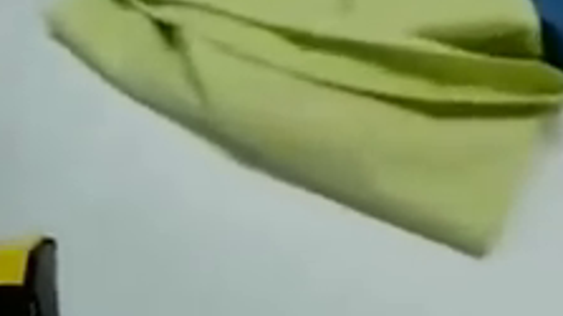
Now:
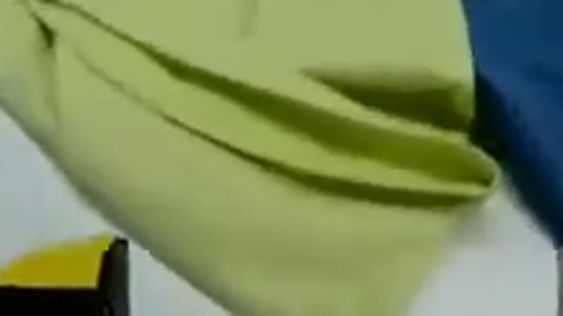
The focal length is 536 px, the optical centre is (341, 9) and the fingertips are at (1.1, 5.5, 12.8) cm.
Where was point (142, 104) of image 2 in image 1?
[283, 71]
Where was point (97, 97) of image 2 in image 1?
[238, 70]
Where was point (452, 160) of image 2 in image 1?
[533, 78]
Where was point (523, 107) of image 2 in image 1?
out of view
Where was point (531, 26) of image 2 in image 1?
out of view
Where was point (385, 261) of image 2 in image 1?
[493, 160]
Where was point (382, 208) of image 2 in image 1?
[486, 121]
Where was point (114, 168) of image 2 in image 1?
[269, 123]
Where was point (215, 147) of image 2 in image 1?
[352, 94]
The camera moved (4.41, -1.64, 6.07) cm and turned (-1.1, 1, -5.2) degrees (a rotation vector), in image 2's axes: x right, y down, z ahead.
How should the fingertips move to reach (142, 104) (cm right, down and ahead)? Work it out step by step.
In image 1: (283, 71)
Lens distortion: too large to triangulate
Depth ~ 21.1 cm
Right of the camera ~ -8.3 cm
Down from the camera ~ 4.0 cm
Offset = (right, down, depth) - fingertips = (-8.3, 4.0, 21.1) - (1.1, 5.5, 12.8) = (-9.4, -1.5, 8.3) cm
Between the fingers? no
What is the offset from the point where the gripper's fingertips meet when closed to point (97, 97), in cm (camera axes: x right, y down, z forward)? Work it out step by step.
In image 1: (238, 70)
Lens distortion: too large to triangulate
Depth ~ 21.4 cm
Right of the camera ~ -10.6 cm
Down from the camera ~ 3.8 cm
Offset = (right, down, depth) - fingertips = (-10.6, 3.8, 21.4) - (1.1, 5.5, 12.8) = (-11.7, -1.7, 8.6) cm
Between the fingers? no
